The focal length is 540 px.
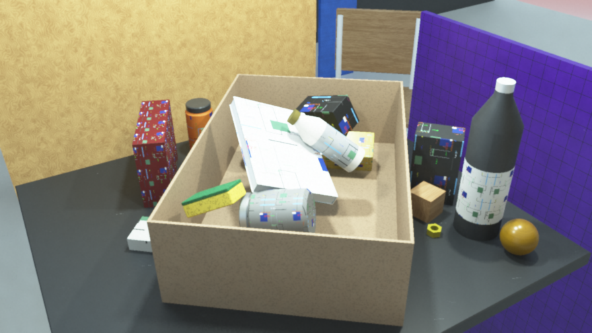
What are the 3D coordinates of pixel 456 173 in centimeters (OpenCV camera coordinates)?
(32.5, 1.4, 109.0)

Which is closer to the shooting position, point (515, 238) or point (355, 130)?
point (515, 238)

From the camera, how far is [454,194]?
116.7 centimetres

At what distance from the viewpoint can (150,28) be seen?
54.72 inches

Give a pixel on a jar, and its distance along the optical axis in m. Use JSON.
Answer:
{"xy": [279, 210], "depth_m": 0.873}

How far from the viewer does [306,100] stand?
4.165ft

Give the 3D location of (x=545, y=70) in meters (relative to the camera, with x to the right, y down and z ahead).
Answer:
(0.603, -0.232, 1.297)

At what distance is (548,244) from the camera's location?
3.356 feet

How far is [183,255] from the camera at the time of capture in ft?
2.76

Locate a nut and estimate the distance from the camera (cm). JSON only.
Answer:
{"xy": [433, 230], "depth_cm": 103.9}

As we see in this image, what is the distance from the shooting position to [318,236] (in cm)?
78.4

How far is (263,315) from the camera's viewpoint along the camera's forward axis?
0.88m

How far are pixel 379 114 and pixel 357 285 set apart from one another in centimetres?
59.6

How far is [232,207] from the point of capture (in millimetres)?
1129

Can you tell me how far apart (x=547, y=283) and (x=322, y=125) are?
49.8 centimetres

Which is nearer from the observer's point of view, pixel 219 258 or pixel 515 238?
pixel 219 258

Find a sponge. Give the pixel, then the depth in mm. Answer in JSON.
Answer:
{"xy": [213, 198], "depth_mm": 869}

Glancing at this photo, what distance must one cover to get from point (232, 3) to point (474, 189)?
2.808 ft

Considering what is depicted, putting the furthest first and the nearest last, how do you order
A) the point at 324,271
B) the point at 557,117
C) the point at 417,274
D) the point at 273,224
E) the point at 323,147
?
the point at 557,117 > the point at 323,147 > the point at 417,274 > the point at 273,224 > the point at 324,271

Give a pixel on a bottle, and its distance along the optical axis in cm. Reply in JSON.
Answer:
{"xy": [489, 164], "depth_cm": 94.6}

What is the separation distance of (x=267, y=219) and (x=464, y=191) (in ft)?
1.27
